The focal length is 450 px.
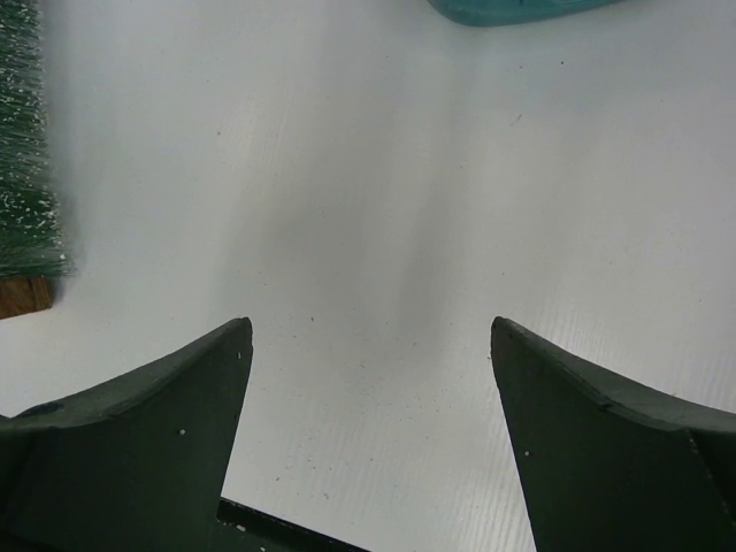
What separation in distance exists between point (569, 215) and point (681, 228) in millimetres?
71

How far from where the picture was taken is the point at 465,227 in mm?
314

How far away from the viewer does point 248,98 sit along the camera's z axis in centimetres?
34.9

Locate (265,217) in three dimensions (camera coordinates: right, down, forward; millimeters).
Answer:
(-77, -43, 339)

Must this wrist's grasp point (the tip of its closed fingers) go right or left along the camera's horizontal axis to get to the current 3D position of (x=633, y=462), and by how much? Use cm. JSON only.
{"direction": "right", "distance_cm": 4.2}

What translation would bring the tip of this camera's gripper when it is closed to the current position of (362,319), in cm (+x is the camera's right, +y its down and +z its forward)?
(-0.2, 1.4, 17.2)

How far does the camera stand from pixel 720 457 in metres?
0.050

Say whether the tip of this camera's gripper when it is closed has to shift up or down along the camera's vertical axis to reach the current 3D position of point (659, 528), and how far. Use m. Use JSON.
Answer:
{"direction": "down", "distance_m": 0.021}

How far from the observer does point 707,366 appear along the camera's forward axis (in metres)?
0.282

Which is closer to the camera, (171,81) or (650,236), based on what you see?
(650,236)

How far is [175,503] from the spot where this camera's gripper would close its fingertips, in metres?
0.075

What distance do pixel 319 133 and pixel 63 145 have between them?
0.718 feet

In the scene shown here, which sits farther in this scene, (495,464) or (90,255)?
(90,255)

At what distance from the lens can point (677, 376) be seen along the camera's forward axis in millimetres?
284

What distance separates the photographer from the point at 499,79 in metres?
0.319

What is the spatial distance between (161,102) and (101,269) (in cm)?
14.2

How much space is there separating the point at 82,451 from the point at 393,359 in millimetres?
260

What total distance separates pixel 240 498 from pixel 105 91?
0.343m

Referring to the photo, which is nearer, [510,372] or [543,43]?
[510,372]

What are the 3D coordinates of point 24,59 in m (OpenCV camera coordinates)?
(-0.286, -0.180, 0.376)

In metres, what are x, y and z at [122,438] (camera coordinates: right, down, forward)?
(-0.041, 0.027, 0.074)

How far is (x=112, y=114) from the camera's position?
1.207 ft

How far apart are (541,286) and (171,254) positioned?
0.901 feet

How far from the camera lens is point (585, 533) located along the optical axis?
8.4 centimetres

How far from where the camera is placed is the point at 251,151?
0.345 m

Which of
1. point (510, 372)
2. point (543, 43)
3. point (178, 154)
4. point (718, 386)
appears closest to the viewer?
point (510, 372)

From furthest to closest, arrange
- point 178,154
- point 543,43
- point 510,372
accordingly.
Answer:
point 178,154, point 543,43, point 510,372
